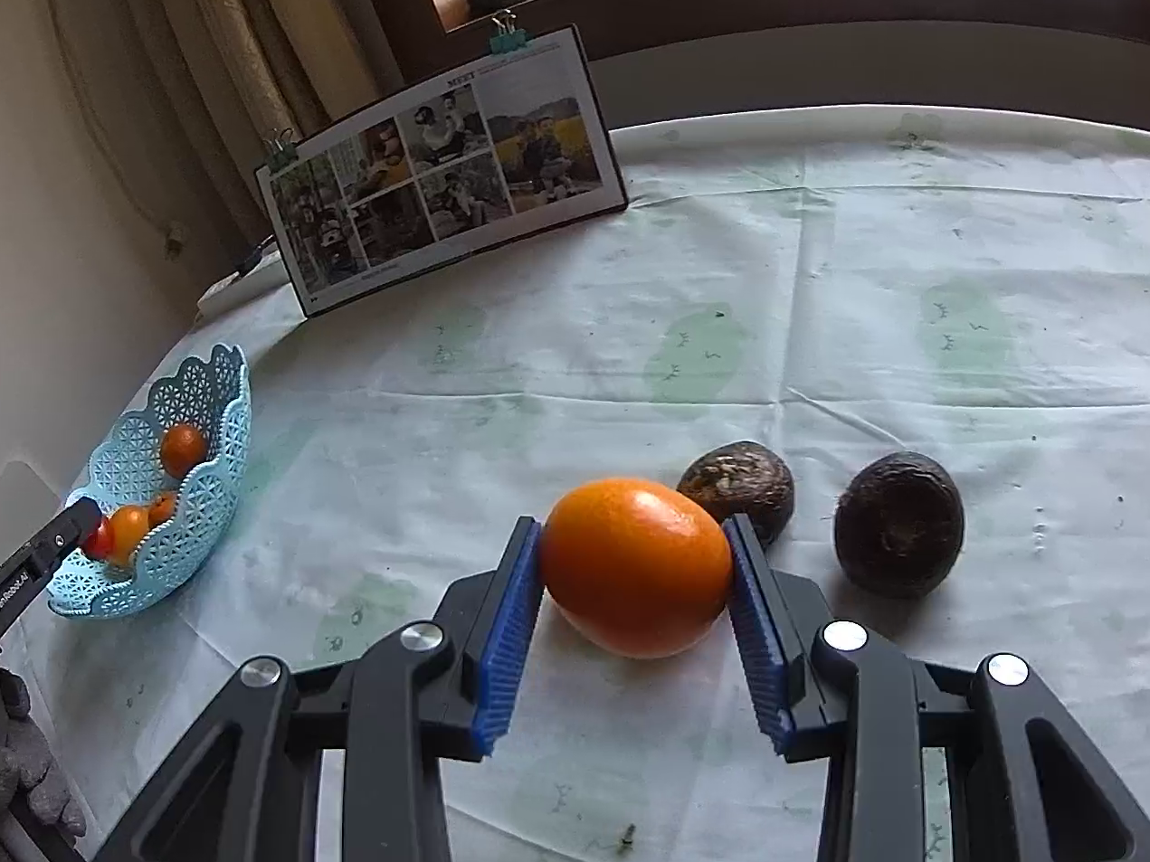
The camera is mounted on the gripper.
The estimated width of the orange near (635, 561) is 3.9 cm.
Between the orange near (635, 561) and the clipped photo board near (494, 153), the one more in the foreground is the orange.
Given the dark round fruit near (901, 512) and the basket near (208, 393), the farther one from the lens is the basket.
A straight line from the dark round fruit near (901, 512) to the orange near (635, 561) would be 8.6 cm long.
